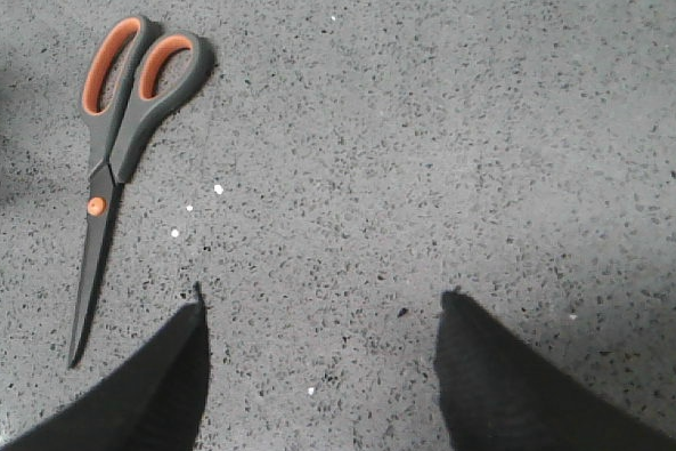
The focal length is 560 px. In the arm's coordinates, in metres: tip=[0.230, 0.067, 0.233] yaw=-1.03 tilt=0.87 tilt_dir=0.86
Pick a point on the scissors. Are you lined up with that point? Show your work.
Scissors: at (121, 126)
Going straight down, the gripper lands at: (437, 393)
Offset right in the image ≈ -0.154 m
Offset up in the image ≈ 0.148 m
Image right, in the arm's axes = (cos(yaw), sin(yaw)) = (cos(-1.03), sin(-1.03)) = (0.515, -0.857)
Image up, in the arm's axes = (-sin(yaw), cos(yaw)) = (0.857, 0.515)
Move = offset right × image right + offset up × image up = -0.154 × (0.515, -0.857) + 0.148 × (0.857, 0.515) = (0.048, 0.208) m
Goal = tip + move = (0.230, 0.067) + (0.048, 0.208) = (0.278, 0.275) m
Distance to move = √(0.048² + 0.208²) = 0.213 m
Lined up (within 0.02 m)? 0.213 ≥ 0.02, so no
